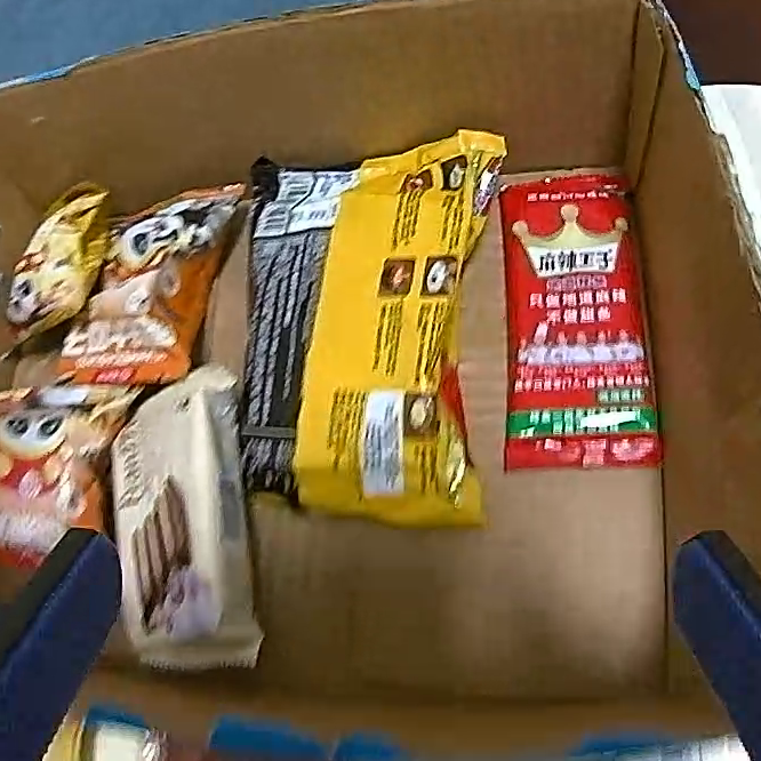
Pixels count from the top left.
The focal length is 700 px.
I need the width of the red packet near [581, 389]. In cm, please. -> 6.1cm wide.
